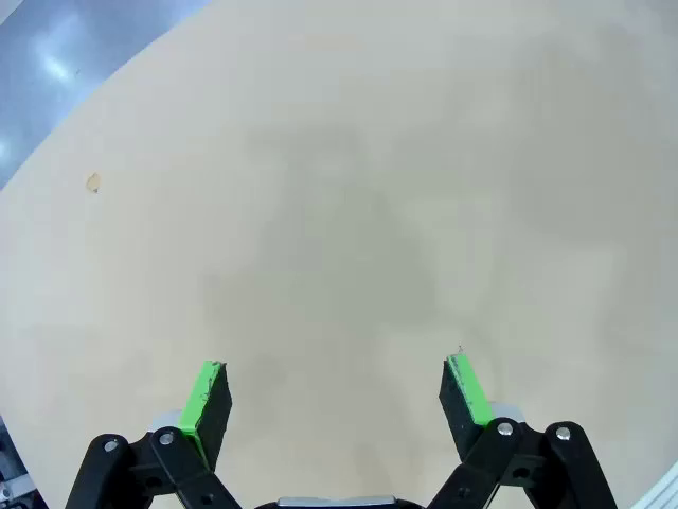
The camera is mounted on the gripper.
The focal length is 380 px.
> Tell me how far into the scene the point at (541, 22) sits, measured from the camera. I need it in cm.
Looks like 26.6 cm.
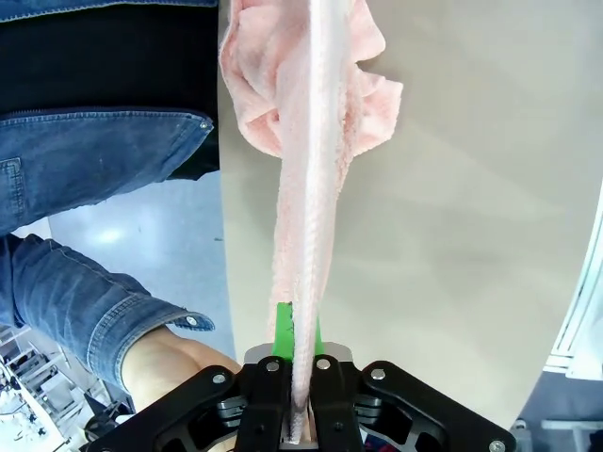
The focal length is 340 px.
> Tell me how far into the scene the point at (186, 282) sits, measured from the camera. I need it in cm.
Looks like 200.8 cm.
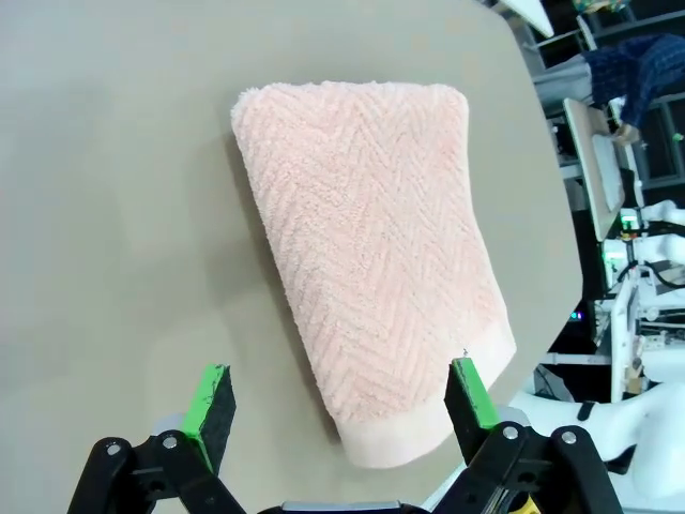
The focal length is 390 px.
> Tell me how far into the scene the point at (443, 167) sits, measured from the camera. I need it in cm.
Looks like 28.2 cm.
